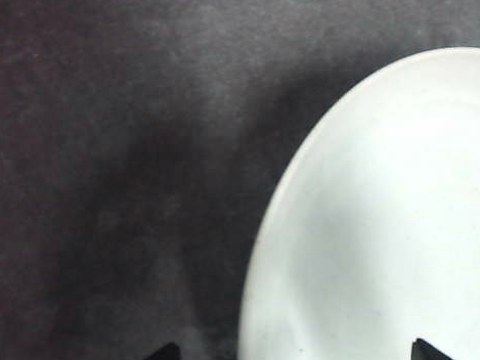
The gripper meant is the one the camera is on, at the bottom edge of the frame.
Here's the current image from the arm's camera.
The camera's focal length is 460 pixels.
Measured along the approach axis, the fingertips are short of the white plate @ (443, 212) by 7.7 cm.
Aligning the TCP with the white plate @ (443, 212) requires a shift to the right.
